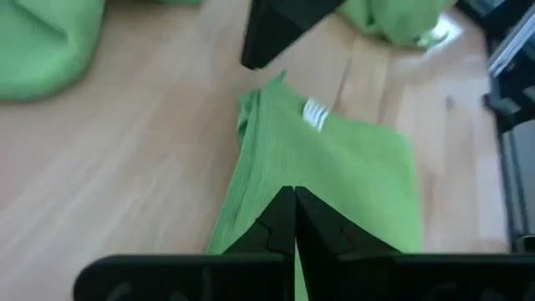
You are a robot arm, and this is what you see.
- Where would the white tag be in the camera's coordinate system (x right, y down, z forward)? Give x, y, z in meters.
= (0.037, -0.034, 0.222)
